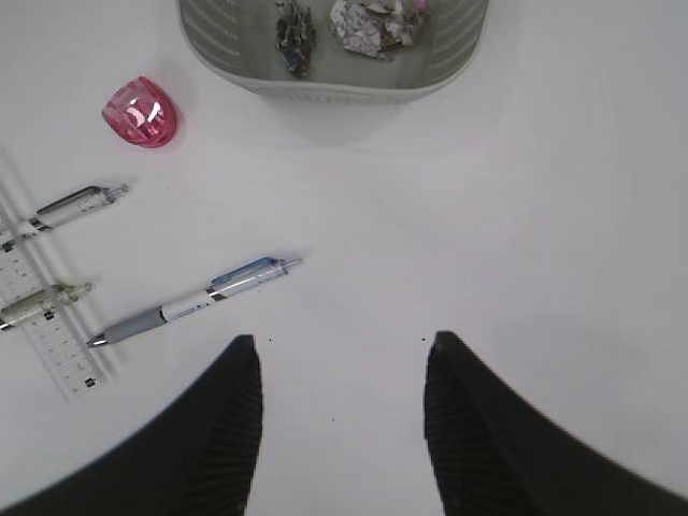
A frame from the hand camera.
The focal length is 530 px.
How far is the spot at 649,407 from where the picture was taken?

35.6 centimeters

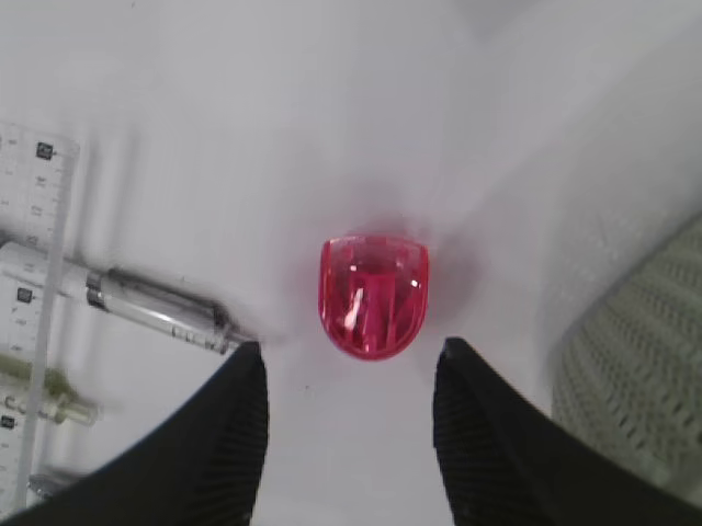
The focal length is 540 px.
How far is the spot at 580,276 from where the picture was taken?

19.2 centimeters

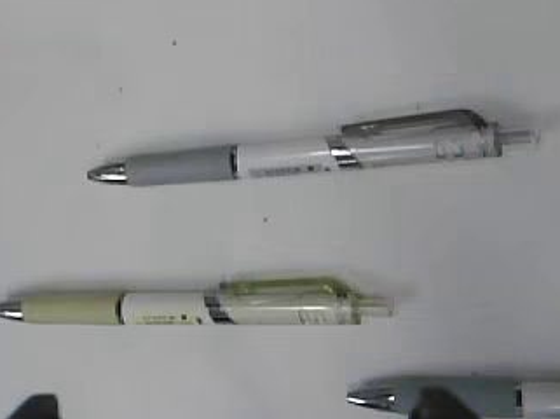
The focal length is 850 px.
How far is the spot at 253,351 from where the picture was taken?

30.2 centimeters

